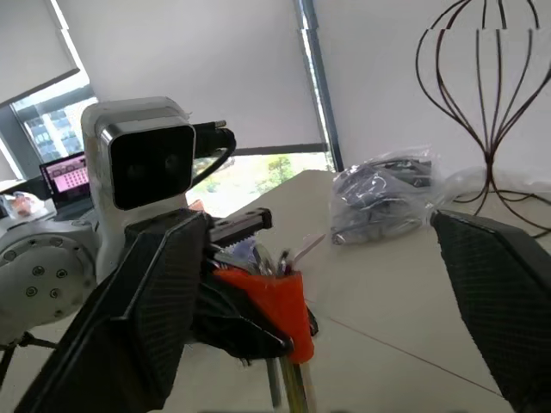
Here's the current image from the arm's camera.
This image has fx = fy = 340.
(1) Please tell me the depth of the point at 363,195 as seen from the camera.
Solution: ~534 mm
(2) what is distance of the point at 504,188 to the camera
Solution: ~514 mm
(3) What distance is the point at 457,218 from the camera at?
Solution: ~89 mm
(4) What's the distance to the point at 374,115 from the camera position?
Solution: ~830 mm
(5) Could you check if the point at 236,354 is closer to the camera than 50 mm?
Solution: no
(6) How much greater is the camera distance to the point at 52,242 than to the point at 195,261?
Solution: ~107 mm
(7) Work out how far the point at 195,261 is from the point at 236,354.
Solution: ~42 mm
